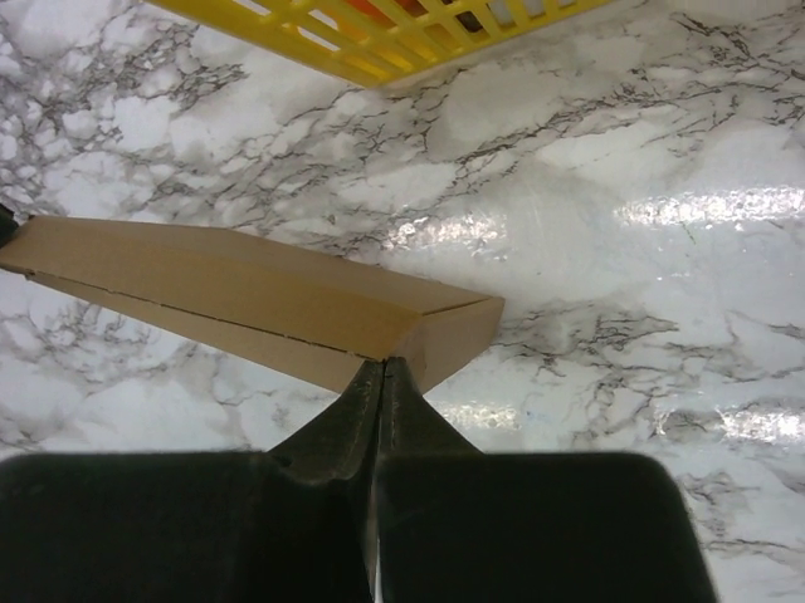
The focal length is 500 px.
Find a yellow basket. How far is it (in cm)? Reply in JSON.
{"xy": [375, 43], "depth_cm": 22.8}
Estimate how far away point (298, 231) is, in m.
0.33
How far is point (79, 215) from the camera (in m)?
0.40
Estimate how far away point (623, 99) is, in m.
0.25
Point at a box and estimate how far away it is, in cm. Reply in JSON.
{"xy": [303, 313], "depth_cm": 17.5}
